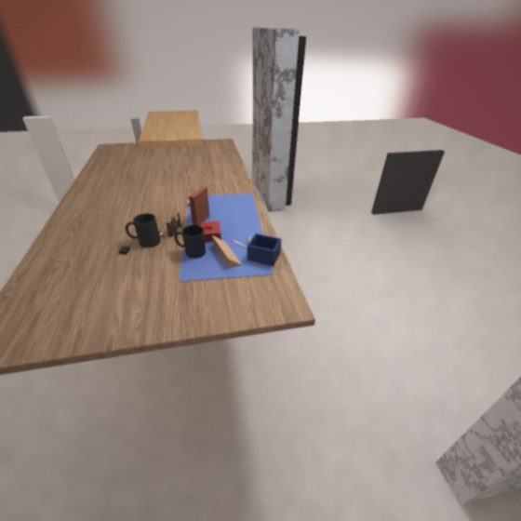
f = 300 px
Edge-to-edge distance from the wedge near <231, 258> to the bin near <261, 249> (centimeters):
2.6
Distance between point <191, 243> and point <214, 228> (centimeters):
15.2
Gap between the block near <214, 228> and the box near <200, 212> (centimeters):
2.9
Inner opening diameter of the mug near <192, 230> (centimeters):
7.0
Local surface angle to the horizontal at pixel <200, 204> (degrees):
90
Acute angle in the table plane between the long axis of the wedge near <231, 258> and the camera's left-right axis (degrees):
63
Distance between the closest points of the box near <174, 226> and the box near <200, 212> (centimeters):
4.6
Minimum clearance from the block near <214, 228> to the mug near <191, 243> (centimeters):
2.5
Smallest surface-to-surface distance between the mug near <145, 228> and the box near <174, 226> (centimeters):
3.3
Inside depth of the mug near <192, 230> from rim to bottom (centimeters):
8.5
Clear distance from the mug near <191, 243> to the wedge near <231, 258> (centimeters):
3.4
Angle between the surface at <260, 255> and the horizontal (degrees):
90
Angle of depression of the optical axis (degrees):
38
